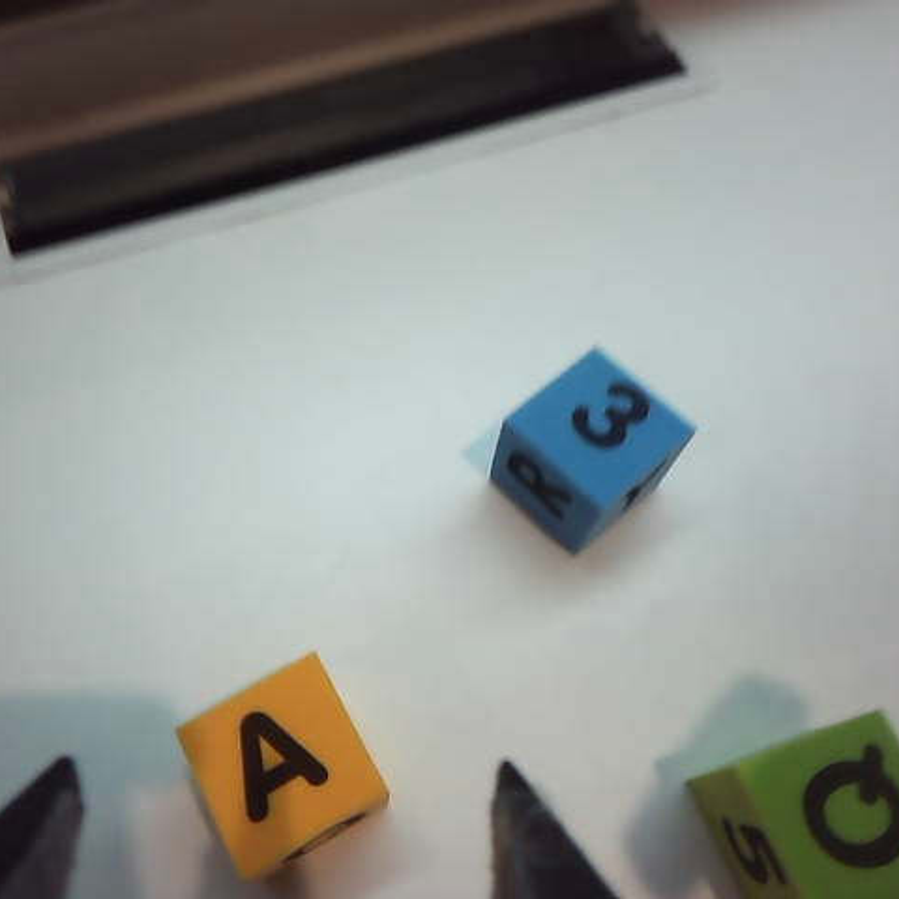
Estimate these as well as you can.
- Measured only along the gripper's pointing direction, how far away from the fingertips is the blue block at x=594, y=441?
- approximately 8.4 inches
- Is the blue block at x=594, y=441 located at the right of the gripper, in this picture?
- yes
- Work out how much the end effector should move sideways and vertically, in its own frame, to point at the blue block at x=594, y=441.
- 3.6 inches to the right, 2.7 inches down
